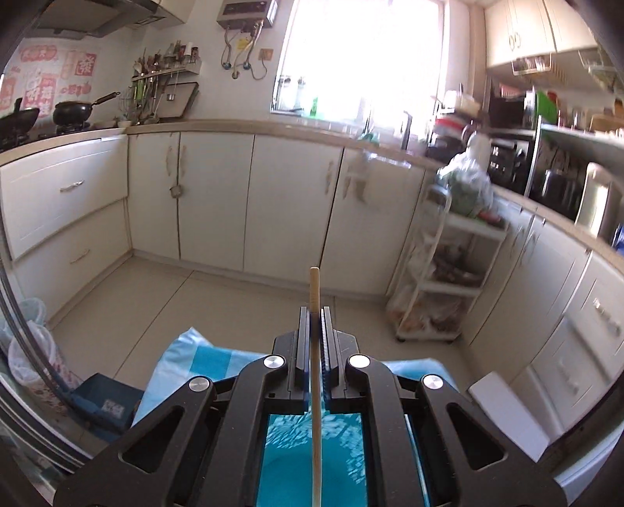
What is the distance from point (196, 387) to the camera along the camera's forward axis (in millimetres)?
64

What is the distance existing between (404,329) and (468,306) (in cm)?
35.4

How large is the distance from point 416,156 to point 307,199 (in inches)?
20.18

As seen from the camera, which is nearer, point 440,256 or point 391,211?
point 440,256

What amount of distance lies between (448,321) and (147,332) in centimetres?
135.8

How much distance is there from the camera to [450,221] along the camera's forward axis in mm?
753

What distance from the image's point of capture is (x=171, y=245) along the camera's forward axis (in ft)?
3.78

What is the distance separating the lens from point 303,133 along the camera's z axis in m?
0.89

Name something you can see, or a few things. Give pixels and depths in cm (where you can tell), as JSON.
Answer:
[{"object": "white trolley rack", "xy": [441, 273], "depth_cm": 87.8}, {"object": "pale wooden chopstick", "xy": [314, 289]}, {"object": "stove", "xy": [71, 129]}]

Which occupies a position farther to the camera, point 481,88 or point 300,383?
point 481,88

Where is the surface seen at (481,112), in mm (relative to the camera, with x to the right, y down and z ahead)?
(1028, -850, 972)

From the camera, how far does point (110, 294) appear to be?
926mm

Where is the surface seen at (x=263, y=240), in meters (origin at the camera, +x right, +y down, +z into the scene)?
(-0.217, -0.067, 1.106)

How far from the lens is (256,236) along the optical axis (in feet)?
3.61

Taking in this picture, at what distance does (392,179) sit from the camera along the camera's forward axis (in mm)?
831

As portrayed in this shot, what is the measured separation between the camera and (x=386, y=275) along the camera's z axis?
1.14m

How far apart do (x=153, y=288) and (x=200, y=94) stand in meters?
1.29

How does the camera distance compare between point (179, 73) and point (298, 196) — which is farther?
point (179, 73)
